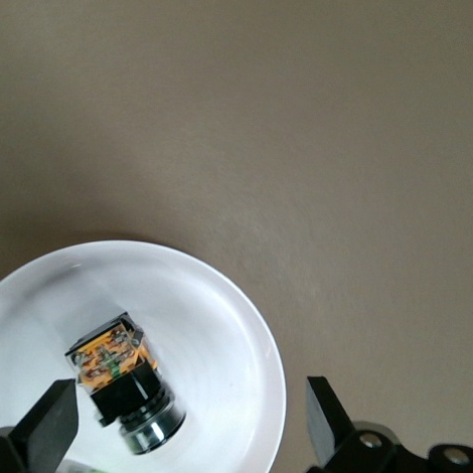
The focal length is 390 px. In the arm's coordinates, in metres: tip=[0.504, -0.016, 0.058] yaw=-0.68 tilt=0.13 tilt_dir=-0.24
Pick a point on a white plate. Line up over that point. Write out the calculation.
White plate: pixel (210, 339)
Spot straight below the gripper: (184, 340)
Error right in the picture ≈ 0.015 m
Error up in the picture ≈ 0.001 m
Picture right, in the arm's axes = (cos(yaw), sin(yaw)) = (cos(-0.68), sin(-0.68)) = (0.778, -0.629)
Picture up, in the arm's axes = (-sin(yaw), cos(yaw)) = (0.629, 0.778)
Move = error right · picture right + error up · picture up = 0.015 · (0.778, -0.629) + 0.001 · (0.629, 0.778) = (0.012, -0.009) m
Target = tip + move = (0.504, -0.016) + (0.012, -0.009) = (0.516, -0.025) m
Distance to move = √(0.012² + (-0.009)²) = 0.015 m
Lined up before moving (within 0.02 m)? 0.015 < 0.02, so yes
